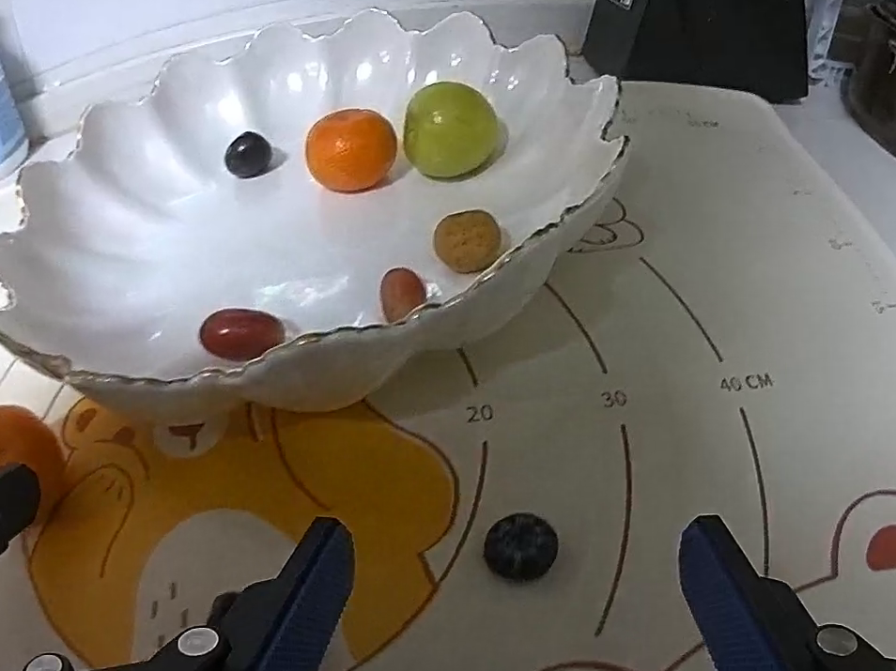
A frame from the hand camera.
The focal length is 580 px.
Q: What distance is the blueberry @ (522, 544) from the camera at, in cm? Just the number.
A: 15.9
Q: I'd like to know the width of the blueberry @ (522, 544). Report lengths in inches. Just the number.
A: 0.9
